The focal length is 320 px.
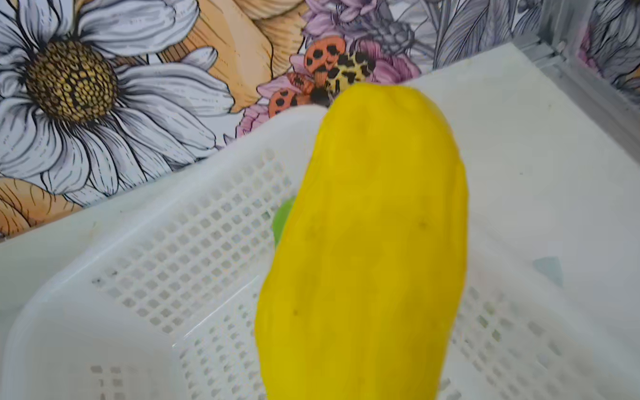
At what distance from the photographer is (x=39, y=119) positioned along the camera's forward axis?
0.408 m

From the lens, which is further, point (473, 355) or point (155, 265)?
point (155, 265)

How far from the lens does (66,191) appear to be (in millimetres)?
487

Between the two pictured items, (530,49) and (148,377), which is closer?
(148,377)

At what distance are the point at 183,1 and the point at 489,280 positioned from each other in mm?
367

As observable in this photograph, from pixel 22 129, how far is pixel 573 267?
1.937 ft

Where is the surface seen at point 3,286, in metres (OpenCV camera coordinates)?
(-0.407, 0.105, 0.433)

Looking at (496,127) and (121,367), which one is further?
(496,127)

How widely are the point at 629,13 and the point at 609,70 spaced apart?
0.059 meters

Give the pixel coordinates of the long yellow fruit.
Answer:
[364, 277]

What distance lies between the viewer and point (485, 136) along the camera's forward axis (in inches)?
12.60

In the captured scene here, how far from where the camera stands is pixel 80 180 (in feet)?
1.564

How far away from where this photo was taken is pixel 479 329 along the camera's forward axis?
0.578 ft

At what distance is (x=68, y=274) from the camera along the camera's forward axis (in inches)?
9.59

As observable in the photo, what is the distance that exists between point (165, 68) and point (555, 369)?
0.434m

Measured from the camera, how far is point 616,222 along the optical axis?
232mm

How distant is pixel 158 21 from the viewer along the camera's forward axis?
13.87 inches

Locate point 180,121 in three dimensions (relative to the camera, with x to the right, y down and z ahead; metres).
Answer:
(-0.180, -0.092, 0.436)
